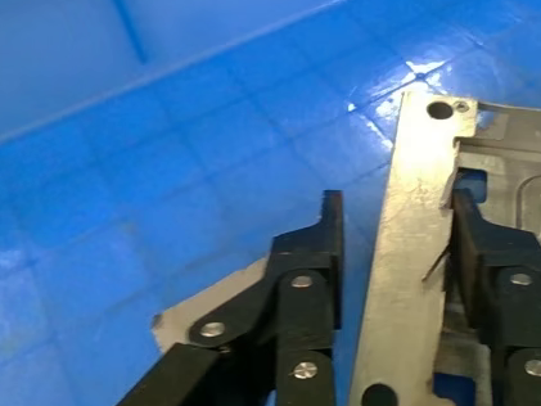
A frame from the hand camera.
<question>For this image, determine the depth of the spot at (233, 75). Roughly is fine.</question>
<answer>Roughly 30 cm.</answer>
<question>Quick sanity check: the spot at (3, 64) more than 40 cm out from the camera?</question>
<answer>Nope.</answer>
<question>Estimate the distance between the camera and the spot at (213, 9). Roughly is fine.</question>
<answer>30 cm, roughly.</answer>
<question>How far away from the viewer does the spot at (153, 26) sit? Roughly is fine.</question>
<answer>The depth is 29 cm.</answer>
